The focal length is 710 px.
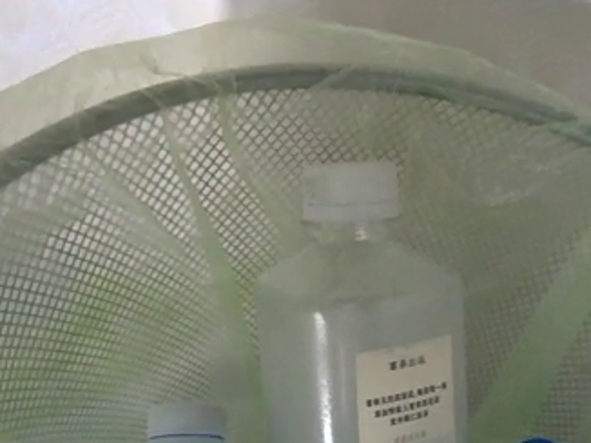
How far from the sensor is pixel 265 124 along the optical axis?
0.720ft

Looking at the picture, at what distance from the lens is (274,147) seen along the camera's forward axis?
225 millimetres

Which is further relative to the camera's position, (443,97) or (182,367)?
(182,367)

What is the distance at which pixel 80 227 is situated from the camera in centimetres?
20.0

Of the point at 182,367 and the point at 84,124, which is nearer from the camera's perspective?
the point at 84,124

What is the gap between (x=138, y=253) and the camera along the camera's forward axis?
223 mm

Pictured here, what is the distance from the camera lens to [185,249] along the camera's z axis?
0.236 meters

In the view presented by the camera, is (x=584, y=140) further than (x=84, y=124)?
Yes

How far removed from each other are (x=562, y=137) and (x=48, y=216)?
0.156 m

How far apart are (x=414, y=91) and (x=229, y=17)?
0.125 m

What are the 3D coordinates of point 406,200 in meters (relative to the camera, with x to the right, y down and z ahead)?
(0.039, -0.007, 0.246)

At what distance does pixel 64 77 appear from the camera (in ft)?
0.616

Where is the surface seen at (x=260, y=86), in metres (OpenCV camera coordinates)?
(-0.010, -0.040, 0.213)

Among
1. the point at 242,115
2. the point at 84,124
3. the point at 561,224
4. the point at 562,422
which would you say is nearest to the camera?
the point at 84,124

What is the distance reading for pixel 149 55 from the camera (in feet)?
0.659

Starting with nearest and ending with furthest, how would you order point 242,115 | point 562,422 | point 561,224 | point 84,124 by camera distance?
point 84,124
point 242,115
point 561,224
point 562,422

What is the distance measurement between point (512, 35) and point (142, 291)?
17.4cm

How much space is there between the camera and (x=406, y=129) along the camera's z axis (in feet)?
0.755

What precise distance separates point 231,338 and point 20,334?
0.335 feet

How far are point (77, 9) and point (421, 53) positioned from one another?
0.631 feet

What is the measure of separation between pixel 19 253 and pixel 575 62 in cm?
21.9

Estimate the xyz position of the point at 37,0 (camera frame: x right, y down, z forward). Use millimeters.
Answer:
(-124, -106, 347)

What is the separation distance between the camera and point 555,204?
0.232 m
